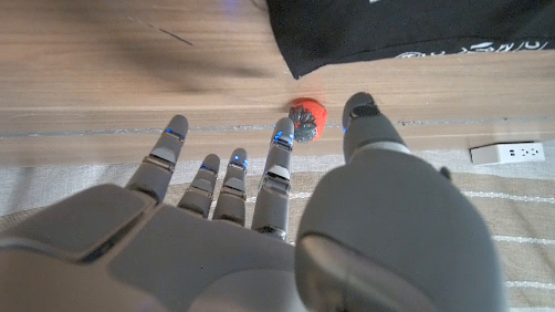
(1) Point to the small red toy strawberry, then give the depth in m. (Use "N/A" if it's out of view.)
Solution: [305, 117], 0.251 meters
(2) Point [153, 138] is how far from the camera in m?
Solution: ~0.362 meters.
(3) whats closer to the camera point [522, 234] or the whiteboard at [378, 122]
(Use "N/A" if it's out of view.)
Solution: N/A
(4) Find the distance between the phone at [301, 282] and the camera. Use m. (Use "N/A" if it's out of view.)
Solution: N/A
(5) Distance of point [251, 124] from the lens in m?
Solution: ~0.332 meters.
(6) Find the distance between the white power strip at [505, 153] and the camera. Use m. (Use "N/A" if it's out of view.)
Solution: ~0.661 meters.
